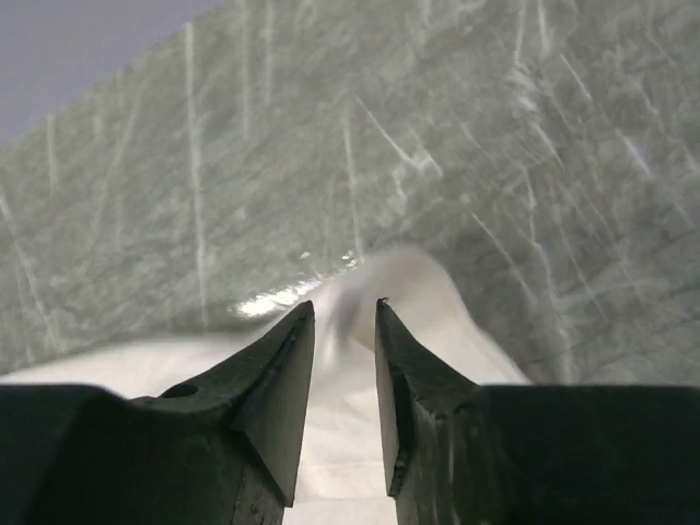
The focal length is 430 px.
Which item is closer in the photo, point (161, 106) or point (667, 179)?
point (667, 179)

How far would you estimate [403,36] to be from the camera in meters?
0.228

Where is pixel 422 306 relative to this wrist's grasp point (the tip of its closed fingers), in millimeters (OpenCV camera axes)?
(40, 6, 82)

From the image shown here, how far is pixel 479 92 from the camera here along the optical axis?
0.216 metres

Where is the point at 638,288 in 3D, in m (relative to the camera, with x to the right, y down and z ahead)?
(0.128, 0.013, 0.196)

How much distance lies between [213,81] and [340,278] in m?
0.153

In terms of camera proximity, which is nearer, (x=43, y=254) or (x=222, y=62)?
(x=222, y=62)

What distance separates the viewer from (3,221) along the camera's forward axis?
1.211 feet

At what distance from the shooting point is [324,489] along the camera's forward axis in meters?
0.259

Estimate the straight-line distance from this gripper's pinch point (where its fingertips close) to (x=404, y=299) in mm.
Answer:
91

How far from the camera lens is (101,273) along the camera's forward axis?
12.89 inches

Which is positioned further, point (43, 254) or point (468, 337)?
point (43, 254)

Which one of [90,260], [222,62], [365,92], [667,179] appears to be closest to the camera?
[667,179]

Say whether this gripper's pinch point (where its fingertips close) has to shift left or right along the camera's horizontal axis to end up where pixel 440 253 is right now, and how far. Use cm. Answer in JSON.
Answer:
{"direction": "right", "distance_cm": 4.9}

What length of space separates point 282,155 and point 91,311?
0.207 meters

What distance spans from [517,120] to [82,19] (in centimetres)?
26.5

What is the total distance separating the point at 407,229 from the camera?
235 millimetres

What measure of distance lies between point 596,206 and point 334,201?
0.445 feet

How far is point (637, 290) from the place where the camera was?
196 millimetres

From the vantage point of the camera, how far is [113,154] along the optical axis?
314 mm

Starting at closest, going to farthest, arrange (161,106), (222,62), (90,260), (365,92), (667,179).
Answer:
(667,179), (365,92), (222,62), (161,106), (90,260)

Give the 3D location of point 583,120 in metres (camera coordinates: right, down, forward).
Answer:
(0.105, -0.065, 0.200)

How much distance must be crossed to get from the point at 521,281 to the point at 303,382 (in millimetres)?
135

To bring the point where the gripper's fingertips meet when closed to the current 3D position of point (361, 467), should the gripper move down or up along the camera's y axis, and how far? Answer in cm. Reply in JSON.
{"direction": "down", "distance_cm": 10.1}

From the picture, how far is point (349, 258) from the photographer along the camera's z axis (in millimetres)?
249

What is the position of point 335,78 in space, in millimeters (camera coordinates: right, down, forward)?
(-14, -104, 245)

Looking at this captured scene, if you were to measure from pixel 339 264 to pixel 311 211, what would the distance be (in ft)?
0.118
